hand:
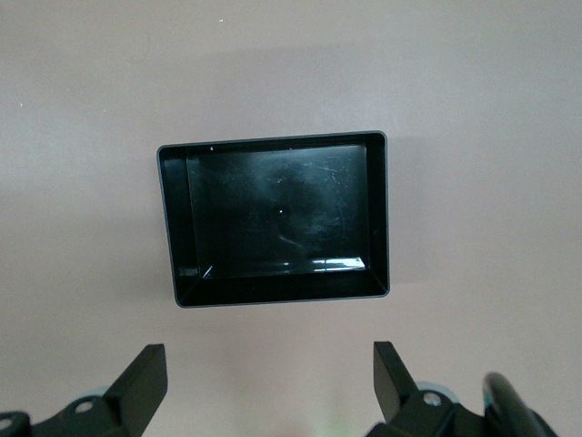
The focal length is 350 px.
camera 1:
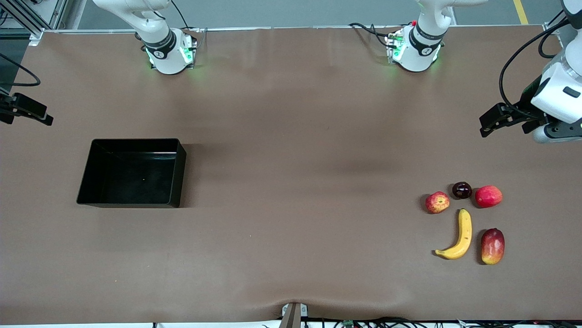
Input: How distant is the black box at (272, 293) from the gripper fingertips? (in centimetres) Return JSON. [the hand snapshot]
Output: {"answer_cm": 37.4}
